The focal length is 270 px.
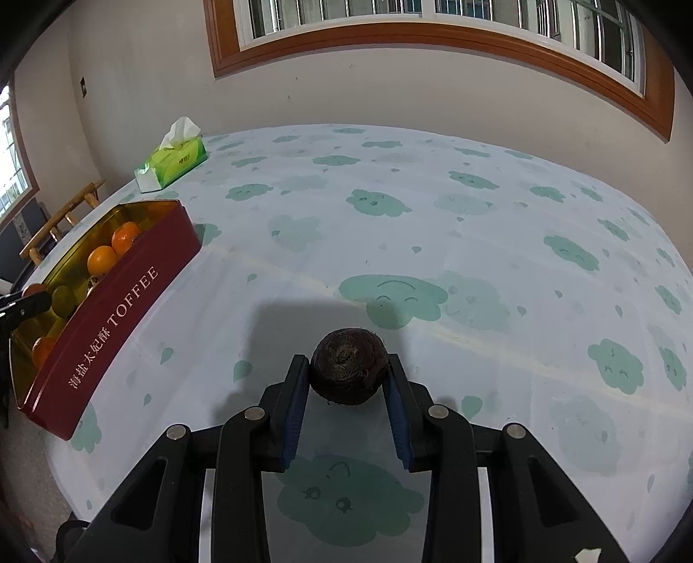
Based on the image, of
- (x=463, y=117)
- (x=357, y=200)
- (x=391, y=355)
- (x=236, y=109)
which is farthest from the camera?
(x=236, y=109)

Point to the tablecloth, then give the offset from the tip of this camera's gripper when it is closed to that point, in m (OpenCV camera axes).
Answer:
[433, 242], offset (0.070, -0.079, 0.075)

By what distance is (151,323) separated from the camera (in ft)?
0.55

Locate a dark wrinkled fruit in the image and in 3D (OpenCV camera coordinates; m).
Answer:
[348,366], at (0.002, 0.029, 0.105)

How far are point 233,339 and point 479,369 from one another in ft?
0.48

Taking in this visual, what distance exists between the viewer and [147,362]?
14.5cm

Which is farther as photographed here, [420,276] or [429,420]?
[420,276]

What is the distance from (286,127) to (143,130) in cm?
128.6

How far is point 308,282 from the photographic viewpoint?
183mm

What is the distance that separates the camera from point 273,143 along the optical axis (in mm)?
450

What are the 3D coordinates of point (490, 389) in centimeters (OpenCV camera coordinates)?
(7.7, 5.1, 12.0)

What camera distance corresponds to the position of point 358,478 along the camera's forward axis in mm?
100

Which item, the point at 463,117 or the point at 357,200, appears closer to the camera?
the point at 357,200

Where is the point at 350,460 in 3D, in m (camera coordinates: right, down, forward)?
(0.002, 0.076, 0.106)

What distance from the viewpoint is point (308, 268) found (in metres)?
0.19

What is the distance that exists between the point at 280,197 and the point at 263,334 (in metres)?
0.18

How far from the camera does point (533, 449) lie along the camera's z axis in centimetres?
5.2

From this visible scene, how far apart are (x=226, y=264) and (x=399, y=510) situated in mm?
208

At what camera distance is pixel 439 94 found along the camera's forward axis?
0.52 metres
